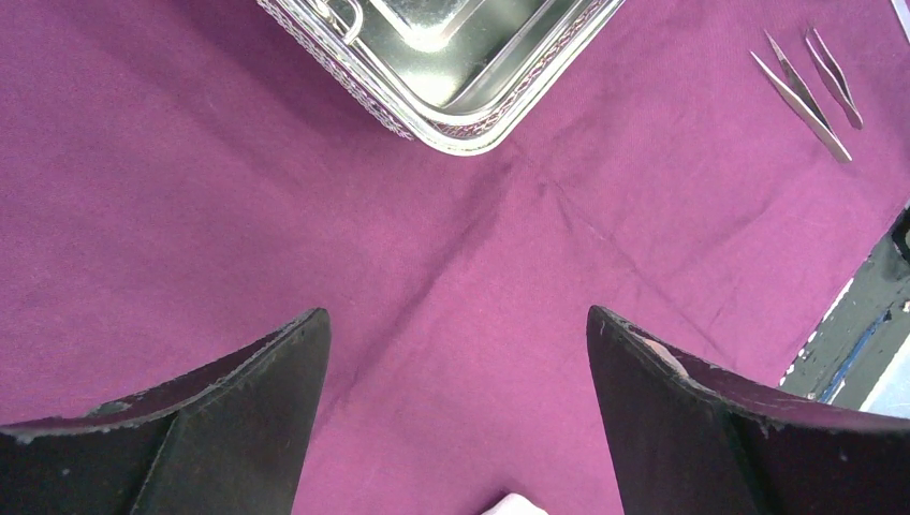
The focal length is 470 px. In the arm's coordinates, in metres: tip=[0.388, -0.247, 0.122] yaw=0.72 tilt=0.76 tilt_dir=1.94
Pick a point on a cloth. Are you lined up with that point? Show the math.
Cloth: pixel (219, 206)
Where the gripper would land if lowered straight down: (396, 260)
Error right in the image ≈ -0.083 m
Error up in the image ≈ 0.031 m
Image right, in the arm's axes = (cos(yaw), sin(yaw)) = (cos(0.72), sin(0.72)) = (0.752, 0.659)
Image up, in the arm's axes = (-sin(yaw), cos(yaw)) = (-0.659, 0.752)
Move = error right × image right + error up × image up = -0.083 × (0.752, 0.659) + 0.031 × (-0.659, 0.752) = (-0.083, -0.031) m
Goal = tip + move = (0.388, -0.247) + (-0.083, -0.031) = (0.305, -0.278) m
Length of the move = √((-0.083)² + (-0.031)²) = 0.089 m
Lined up (within 0.02 m)? 0.089 ≥ 0.02, so no
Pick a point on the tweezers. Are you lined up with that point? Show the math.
Tweezers: pixel (797, 97)
Where the gripper would land if lowered straight down: (396, 260)
Error right in the image ≈ 0.288 m
Error up in the image ≈ 0.099 m
Image right, in the arm's axes = (cos(yaw), sin(yaw)) = (cos(0.72), sin(0.72)) = (0.752, 0.659)
Image up, in the arm's axes = (-sin(yaw), cos(yaw)) = (-0.659, 0.752)
Move = error right × image right + error up × image up = 0.288 × (0.752, 0.659) + 0.099 × (-0.659, 0.752) = (0.151, 0.264) m
Goal = tip + move = (0.388, -0.247) + (0.151, 0.264) = (0.539, 0.017) m
Length of the move = √(0.151² + 0.264²) = 0.304 m
Lined up (within 0.02 m)? 0.304 ≥ 0.02, so no
